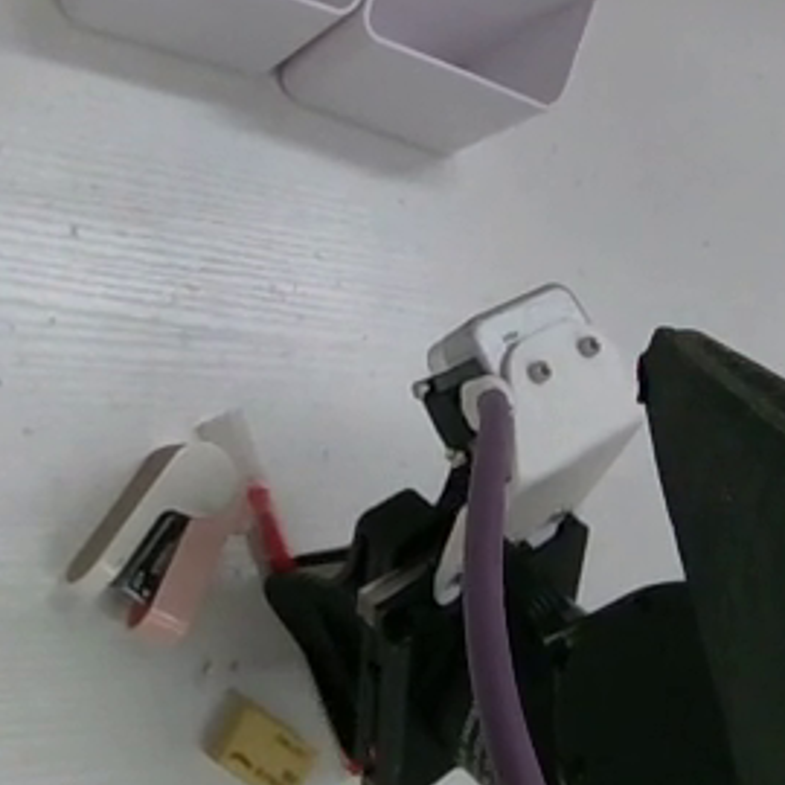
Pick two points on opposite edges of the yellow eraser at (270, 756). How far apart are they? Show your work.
True size ≈ 3.6 cm
Edges: (221, 724), (303, 779)
Size in pixels = √((303 − 221)² + (779 − 724)²) = 99 px
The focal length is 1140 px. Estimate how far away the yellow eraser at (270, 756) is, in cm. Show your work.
Depth = focal length × true size / size in pixels = 1140 × 3.6 / 99 = 41.5 cm
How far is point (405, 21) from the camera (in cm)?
49.0
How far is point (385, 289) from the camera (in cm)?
47.9
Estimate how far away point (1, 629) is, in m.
0.373
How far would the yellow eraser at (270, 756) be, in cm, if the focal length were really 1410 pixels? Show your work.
Depth = focal length × true size / size in pixels = 1410 × 3.6 / 99 = 51.3 cm
